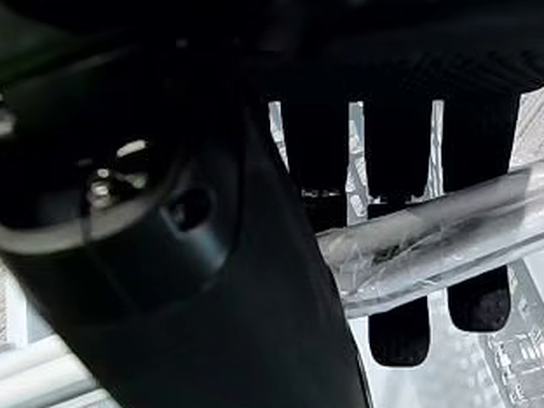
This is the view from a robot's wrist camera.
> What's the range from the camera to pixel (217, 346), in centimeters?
6.1 cm.
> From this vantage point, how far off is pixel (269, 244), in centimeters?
It's about 6.4 cm away.
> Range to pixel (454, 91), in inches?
Pixel (454, 91) sits about 3.3 in away.
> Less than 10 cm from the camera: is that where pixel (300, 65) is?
Yes
